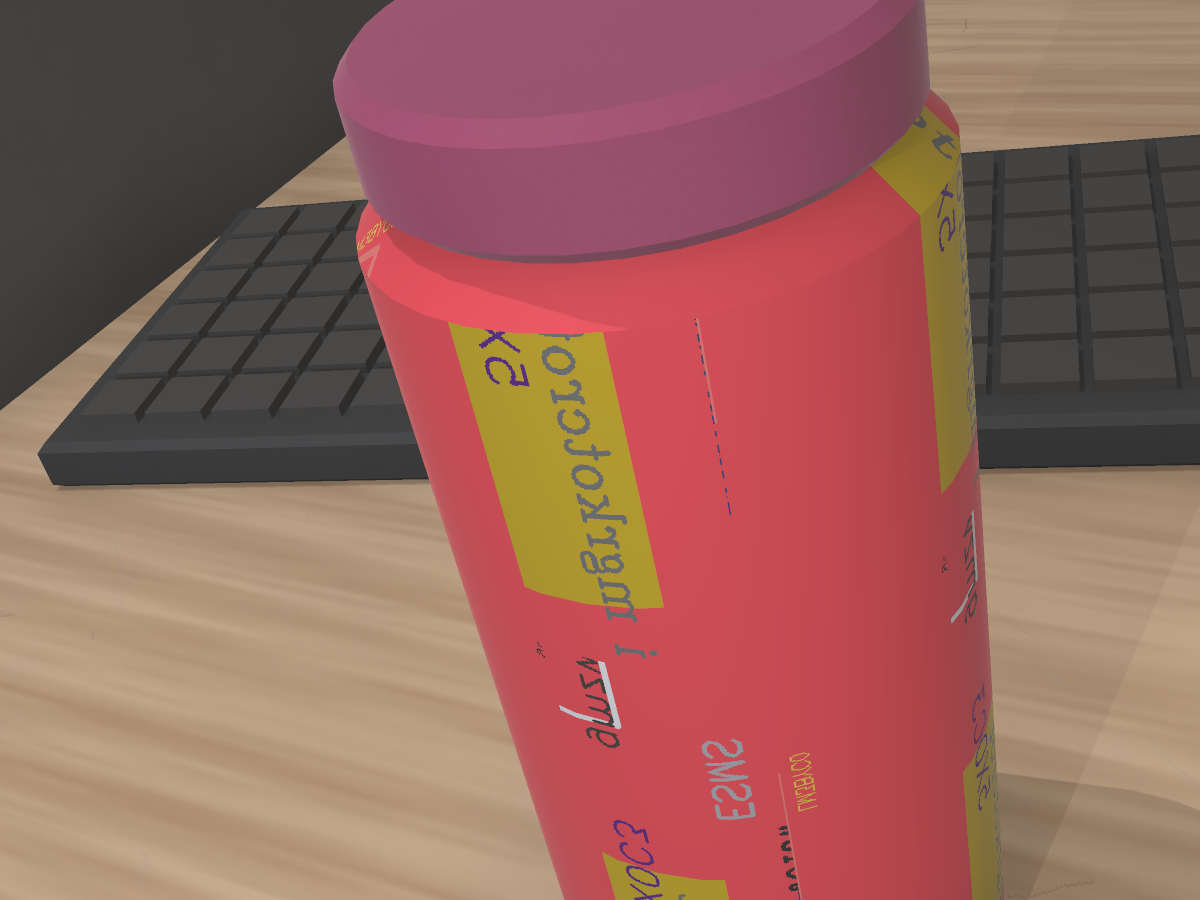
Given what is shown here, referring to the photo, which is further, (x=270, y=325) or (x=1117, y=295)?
(x=270, y=325)

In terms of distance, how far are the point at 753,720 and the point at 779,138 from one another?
0.07 m

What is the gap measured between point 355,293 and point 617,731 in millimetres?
262

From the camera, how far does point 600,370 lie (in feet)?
0.47

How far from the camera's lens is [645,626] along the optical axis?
6.42 inches

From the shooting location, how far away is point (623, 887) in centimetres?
19.6

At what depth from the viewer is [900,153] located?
0.494ft

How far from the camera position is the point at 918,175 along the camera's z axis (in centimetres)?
15.0

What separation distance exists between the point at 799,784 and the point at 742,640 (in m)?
0.03

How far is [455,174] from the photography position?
0.14 m

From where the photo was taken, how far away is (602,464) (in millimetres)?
151

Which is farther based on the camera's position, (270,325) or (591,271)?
(270,325)

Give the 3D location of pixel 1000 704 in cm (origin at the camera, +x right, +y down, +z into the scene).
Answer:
(7.2, 4.6, 26.8)

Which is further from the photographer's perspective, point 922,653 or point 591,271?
point 922,653

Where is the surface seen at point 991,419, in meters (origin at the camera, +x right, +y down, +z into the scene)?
(0.082, -0.006, 0.314)

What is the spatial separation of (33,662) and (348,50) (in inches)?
8.58

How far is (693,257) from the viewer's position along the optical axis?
0.462 feet
